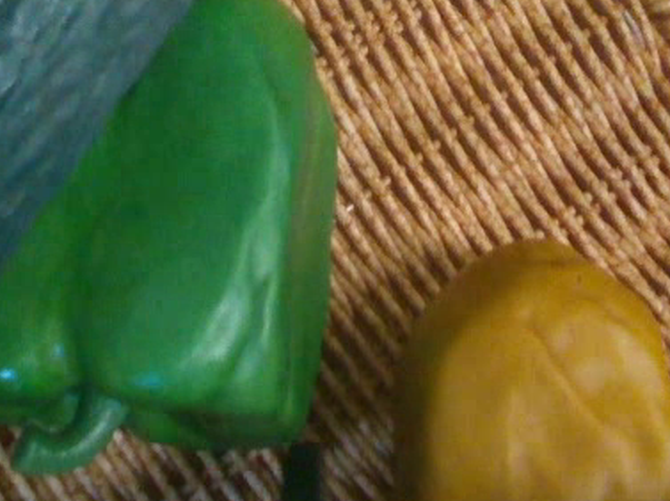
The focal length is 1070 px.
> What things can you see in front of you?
A green bell pepper, a yellowish-brown rounded item, a woven wicker surface and a dark grey-green textured object
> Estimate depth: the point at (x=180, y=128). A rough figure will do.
7 inches
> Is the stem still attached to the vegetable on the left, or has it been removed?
The stem is still attached.
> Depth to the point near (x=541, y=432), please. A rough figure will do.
7 inches
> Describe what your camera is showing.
A shiny green bell pepper and a wrinkled, yellowish-brown rounded item rest on a woven wicker surface, with a dark grey-green textured object in the upper left corner.
